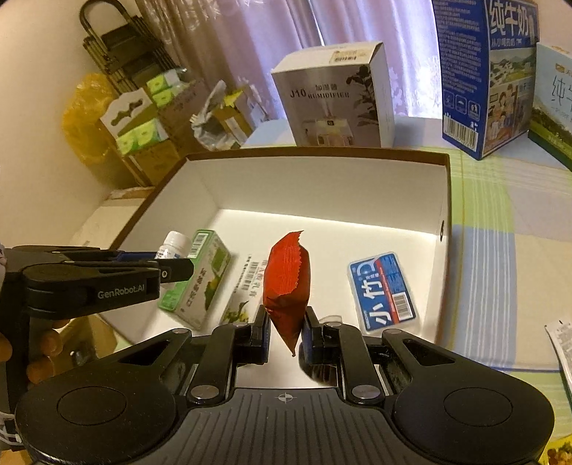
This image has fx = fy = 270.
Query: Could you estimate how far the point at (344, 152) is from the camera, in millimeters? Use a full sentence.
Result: The image puts the point at (344, 152) at a depth of 253 millimeters.
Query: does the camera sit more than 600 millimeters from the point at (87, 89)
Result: yes
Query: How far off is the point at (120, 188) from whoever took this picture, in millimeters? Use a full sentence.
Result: The point at (120, 188) appears at a camera distance of 1317 millimeters.
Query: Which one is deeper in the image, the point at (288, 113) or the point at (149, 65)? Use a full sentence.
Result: For the point at (149, 65) versus the point at (288, 113), the deeper object is the point at (149, 65).
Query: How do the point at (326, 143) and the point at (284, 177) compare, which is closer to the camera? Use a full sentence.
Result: Measured from the camera, the closer of the point at (326, 143) and the point at (284, 177) is the point at (284, 177).
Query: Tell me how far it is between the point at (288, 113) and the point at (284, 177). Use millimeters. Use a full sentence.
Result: The 3D distance between the point at (288, 113) and the point at (284, 177) comes to 108 millimeters.
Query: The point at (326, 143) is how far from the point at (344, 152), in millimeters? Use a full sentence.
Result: The straight-line distance between the point at (344, 152) and the point at (326, 143) is 122 millimeters.
